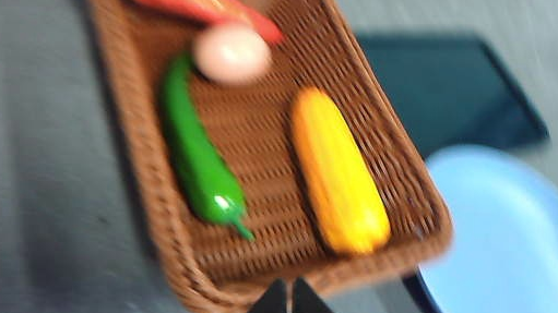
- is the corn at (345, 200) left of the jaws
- no
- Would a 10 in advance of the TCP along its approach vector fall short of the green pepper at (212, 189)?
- no
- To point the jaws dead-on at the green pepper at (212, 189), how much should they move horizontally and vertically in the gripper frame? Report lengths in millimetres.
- The alignment correction needed for the green pepper at (212, 189) in gripper coordinates is 49 mm left and 46 mm down.
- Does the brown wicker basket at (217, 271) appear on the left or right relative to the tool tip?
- Looks like left.
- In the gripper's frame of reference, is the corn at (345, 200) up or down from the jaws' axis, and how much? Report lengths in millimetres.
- For the arm to point straight at the corn at (345, 200), its up/down shift in the gripper frame is 62 mm down.
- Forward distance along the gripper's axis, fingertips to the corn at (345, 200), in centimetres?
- The corn at (345, 200) is 20.0 cm ahead.
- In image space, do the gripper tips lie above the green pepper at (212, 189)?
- No.
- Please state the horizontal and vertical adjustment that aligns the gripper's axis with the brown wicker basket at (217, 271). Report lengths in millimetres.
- It's 47 mm left and 98 mm down in the gripper's frame.
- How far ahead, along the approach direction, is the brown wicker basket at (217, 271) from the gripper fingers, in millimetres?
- 169 mm.
